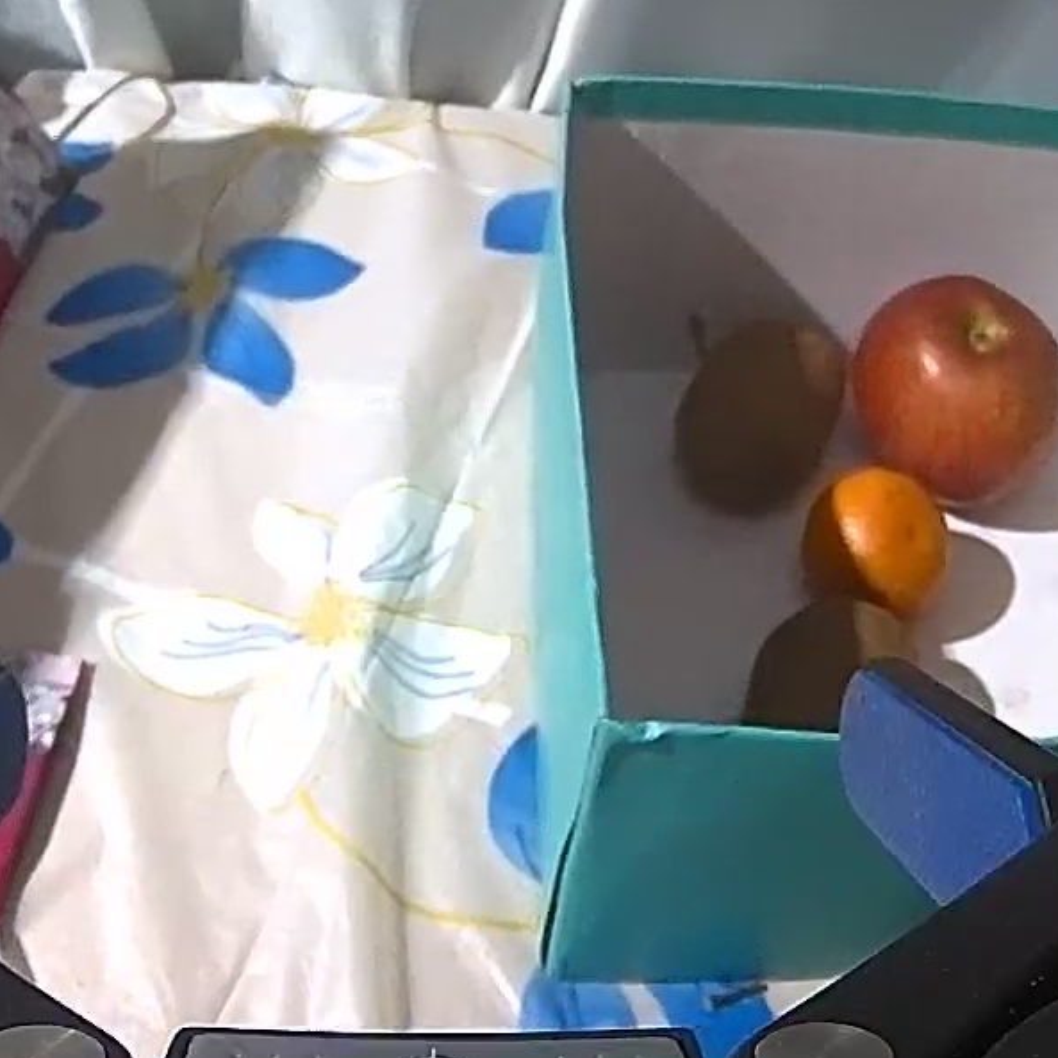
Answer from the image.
<question>Relative position in the image: is the kiwi right or left of the flowered cloth at pixel (320,421)?
(A) right
(B) left</question>
<answer>A</answer>
<question>Given that the flowered cloth at pixel (320,421) won't move, must the orange at pixel (876,543) go left or right to reach it?
(A) right
(B) left</question>
<answer>B</answer>
<question>Where is the smaller red apple relative to the kiwi in the image, left or right?
(A) left
(B) right</question>
<answer>B</answer>
